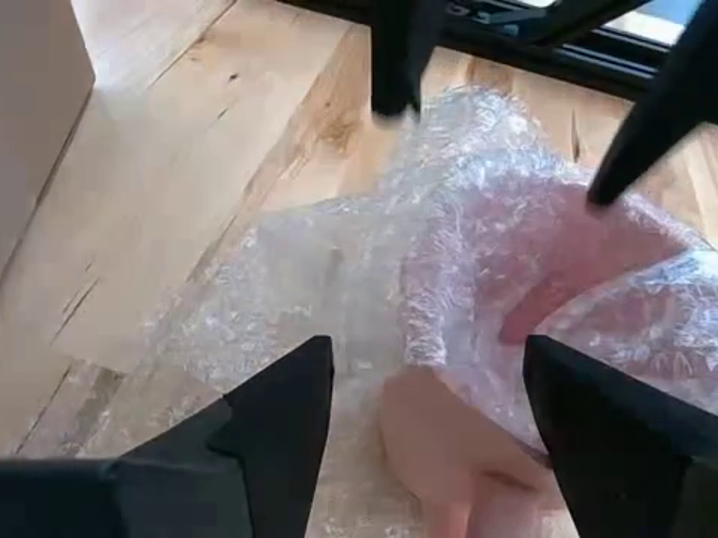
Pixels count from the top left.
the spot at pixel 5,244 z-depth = 20.2 centimeters.
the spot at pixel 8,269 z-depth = 20.1 centimeters.
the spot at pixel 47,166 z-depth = 22.9 centimeters.
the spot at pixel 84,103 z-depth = 25.9 centimeters.
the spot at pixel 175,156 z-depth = 24.5 centimeters.
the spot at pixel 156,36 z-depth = 29.8 centimeters.
